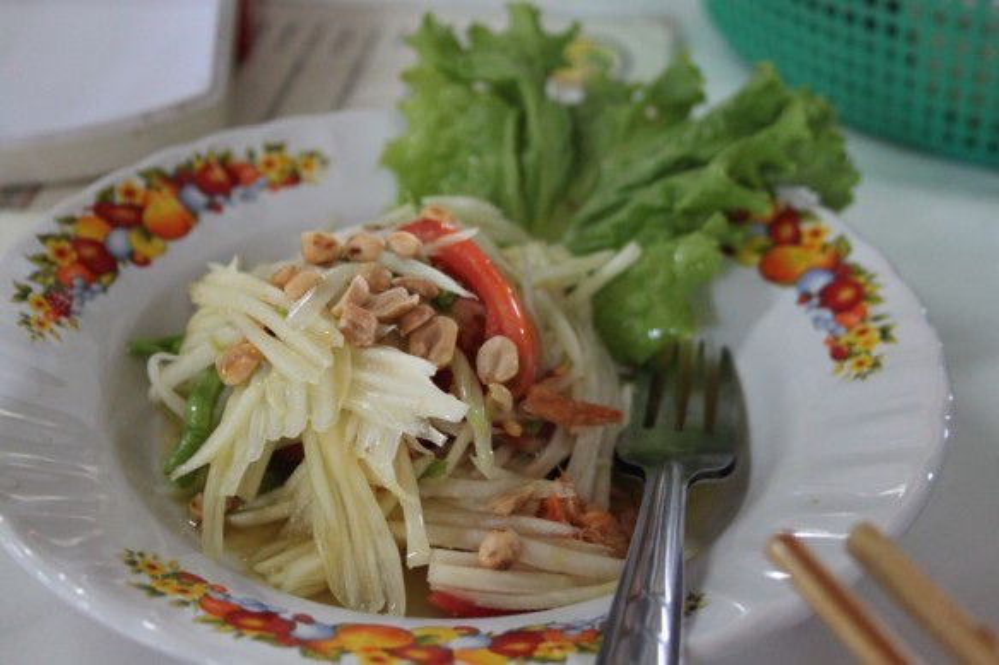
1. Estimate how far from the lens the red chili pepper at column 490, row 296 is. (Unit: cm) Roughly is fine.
43 centimeters
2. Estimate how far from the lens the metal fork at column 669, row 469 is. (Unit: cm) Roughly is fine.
40 centimeters
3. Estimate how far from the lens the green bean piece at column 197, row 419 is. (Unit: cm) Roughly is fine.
42 centimeters
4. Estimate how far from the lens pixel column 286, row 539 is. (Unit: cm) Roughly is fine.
41 centimeters
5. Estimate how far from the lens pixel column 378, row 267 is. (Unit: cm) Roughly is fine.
42 centimeters
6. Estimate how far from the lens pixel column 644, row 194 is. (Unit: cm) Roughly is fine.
48 centimeters
